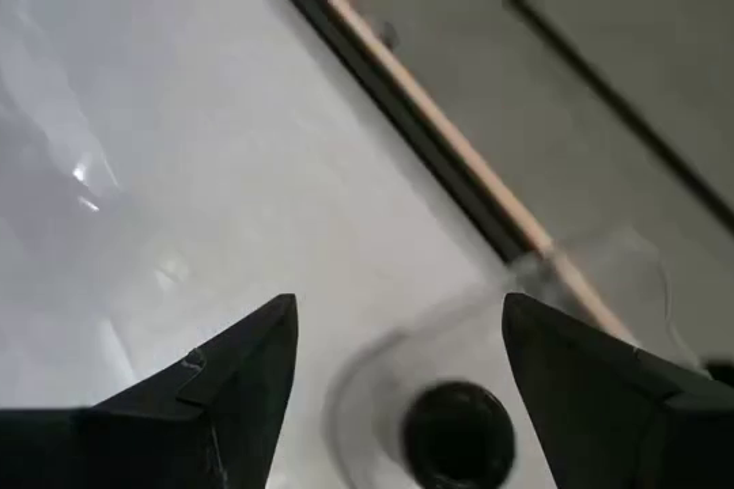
the black-lidded jar offset from the fingertips along pointing direction (centimetres) ... 4.9
the black-lidded jar lateral position vs fingertips (centimetres) ... right: 2.7
